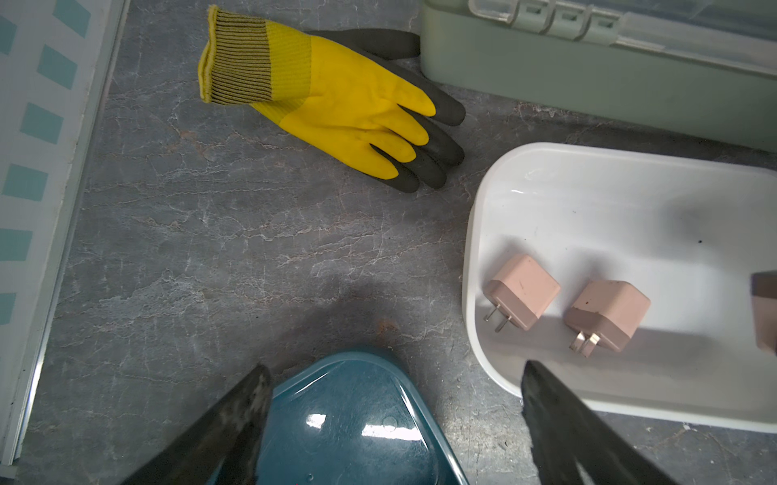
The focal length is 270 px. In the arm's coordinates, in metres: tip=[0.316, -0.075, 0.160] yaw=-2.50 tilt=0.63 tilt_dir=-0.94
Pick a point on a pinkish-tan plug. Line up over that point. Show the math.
Pinkish-tan plug: pixel (608, 310)
Where the gripper would land: (390, 324)
Offset right in the picture: about 0.161 m
Offset up in the picture: about 0.016 m
Picture right, in the arm's axes = (cos(yaw), sin(yaw)) = (cos(-2.50), sin(-2.50)) = (-0.801, -0.598)
Picture up, in the arm's axes = (-sin(yaw), cos(yaw)) = (0.598, -0.801)
Move = offset right * picture right + offset up * picture up = 0.161 * (-0.801, -0.598) + 0.016 * (0.598, -0.801) = (-0.119, -0.109) m
Goal = tip + move = (0.316, -0.075) + (-0.119, -0.109) = (0.197, -0.184) m
Length of the move = sqrt((-0.119)^2 + (-0.109)^2) = 0.161 m
Lined up before moving (within 0.02 m)? 0.161 >= 0.02, so no
